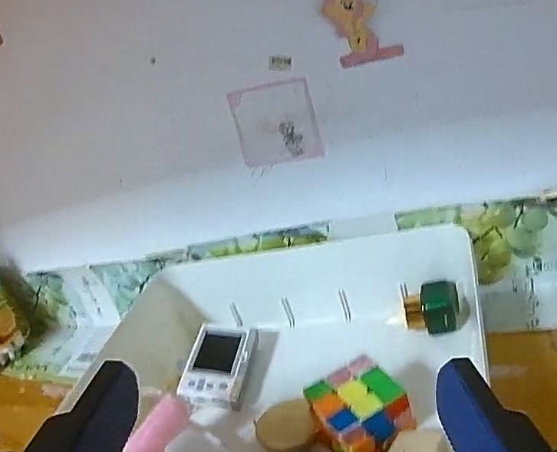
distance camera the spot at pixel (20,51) 43.5 centimeters
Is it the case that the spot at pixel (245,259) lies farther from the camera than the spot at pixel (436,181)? Yes
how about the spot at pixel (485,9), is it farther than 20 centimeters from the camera Yes
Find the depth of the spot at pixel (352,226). 42.4 centimeters
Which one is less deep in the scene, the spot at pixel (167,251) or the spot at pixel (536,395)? The spot at pixel (536,395)
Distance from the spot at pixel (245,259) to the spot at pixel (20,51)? 33.5 centimeters
